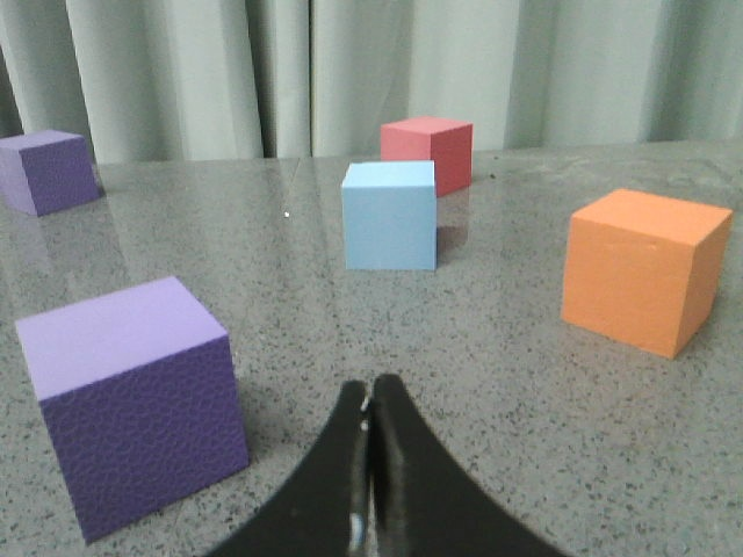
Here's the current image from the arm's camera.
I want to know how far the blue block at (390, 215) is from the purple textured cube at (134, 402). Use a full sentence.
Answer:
A string stretched from the blue block at (390, 215) to the purple textured cube at (134, 402) would measure 22.0 centimeters.
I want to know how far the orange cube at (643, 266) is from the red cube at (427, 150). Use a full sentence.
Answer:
A string stretched from the orange cube at (643, 266) to the red cube at (427, 150) would measure 26.4 centimeters.
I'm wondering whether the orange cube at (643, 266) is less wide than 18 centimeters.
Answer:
Yes.
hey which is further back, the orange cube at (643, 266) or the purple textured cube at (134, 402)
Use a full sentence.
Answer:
In terms of distance to the camera, between the orange cube at (643, 266) and the purple textured cube at (134, 402) the larger belongs to the orange cube.
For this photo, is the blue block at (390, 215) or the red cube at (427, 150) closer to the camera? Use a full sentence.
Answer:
The blue block at (390, 215) and the red cube at (427, 150) differ in depth, and the closer of them is the blue block.
